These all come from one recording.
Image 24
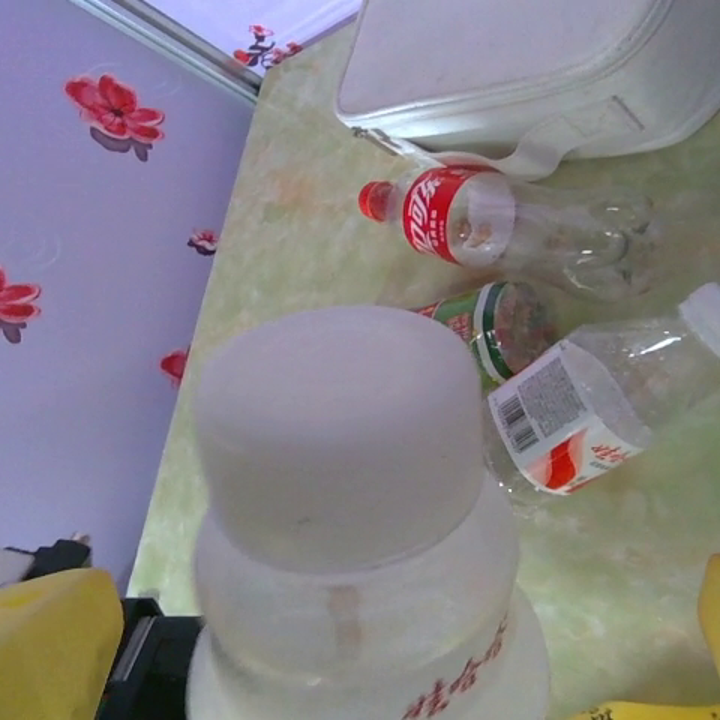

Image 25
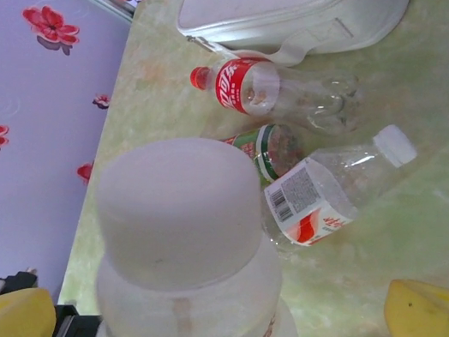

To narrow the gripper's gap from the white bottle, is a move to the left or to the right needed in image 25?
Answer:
right
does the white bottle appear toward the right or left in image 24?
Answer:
right
